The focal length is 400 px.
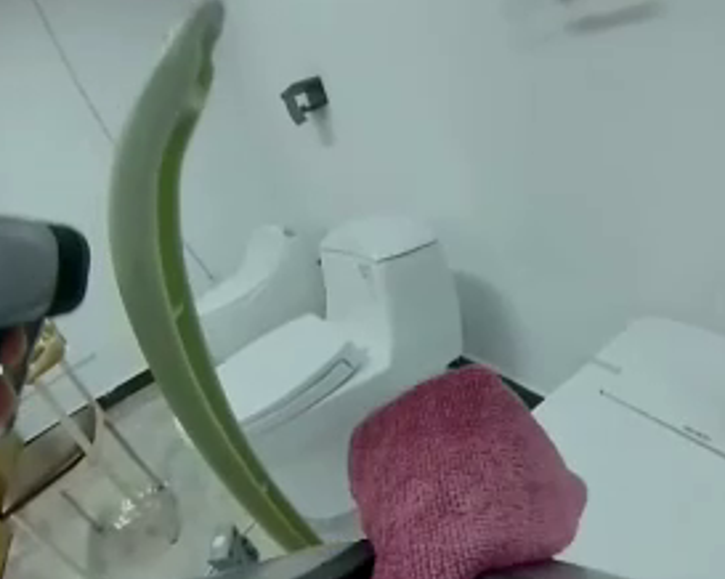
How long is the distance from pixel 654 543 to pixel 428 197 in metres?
0.98

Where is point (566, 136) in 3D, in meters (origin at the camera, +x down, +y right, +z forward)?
(-0.277, 0.345, 0.637)

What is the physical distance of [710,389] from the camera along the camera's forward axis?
362mm

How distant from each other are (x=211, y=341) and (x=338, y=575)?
5.870 ft

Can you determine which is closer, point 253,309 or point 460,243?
point 460,243

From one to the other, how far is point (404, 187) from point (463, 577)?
118.4cm

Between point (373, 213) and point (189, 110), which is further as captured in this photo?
point (373, 213)

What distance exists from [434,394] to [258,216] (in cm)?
255.2

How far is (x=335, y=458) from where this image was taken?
94.0 cm

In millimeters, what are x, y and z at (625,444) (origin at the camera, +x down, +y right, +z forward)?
(164, 286, 359)

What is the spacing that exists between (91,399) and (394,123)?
1.32 metres

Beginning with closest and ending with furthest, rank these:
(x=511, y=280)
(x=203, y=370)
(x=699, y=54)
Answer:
(x=203, y=370) < (x=699, y=54) < (x=511, y=280)

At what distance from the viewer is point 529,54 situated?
62.8 cm

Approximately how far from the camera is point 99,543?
47.83 inches

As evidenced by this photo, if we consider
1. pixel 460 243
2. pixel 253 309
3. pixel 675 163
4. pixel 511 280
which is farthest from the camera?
pixel 253 309

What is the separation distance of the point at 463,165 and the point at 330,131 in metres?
0.72

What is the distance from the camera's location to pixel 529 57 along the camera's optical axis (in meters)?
0.63

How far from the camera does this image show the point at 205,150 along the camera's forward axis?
91.84 inches

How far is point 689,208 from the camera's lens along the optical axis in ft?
1.58

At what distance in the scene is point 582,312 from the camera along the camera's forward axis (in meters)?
0.76

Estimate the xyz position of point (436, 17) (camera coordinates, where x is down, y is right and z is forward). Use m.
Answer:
(-0.579, 0.139, 0.780)

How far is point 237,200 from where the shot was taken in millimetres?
2455

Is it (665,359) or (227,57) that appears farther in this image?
(227,57)
